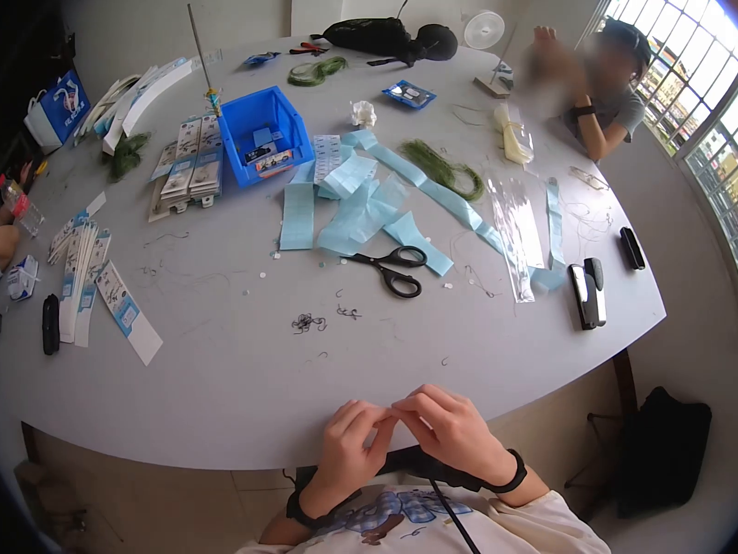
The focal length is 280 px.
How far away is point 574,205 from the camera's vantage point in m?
0.503

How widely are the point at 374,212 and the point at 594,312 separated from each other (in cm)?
40.0

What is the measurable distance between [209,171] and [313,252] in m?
0.228

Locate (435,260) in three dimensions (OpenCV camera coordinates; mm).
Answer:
(95, -23, 392)

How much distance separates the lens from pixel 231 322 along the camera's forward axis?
0.327 meters

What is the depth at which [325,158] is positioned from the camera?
17.20 inches

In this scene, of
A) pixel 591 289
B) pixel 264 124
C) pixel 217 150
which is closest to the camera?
pixel 591 289

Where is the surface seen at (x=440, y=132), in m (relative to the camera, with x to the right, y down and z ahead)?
(0.147, -0.302, 0.521)

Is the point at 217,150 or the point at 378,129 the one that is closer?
the point at 217,150

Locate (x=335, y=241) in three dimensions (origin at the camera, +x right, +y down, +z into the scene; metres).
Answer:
(-0.044, -0.047, 0.370)

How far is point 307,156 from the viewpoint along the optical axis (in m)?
0.404

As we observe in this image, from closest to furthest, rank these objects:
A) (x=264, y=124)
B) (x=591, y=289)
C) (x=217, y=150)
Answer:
(x=591, y=289)
(x=217, y=150)
(x=264, y=124)

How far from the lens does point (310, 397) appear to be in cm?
29.7

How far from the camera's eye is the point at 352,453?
0.228 metres

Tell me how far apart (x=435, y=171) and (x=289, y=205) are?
25.5cm

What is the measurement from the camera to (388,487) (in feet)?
1.066

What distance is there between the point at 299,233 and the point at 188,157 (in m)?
0.281

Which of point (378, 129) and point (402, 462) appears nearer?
point (402, 462)

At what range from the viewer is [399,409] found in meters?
0.249

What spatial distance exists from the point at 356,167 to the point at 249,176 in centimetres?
16.8

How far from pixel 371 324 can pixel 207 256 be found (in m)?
0.251

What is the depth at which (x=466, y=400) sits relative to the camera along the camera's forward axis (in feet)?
0.778
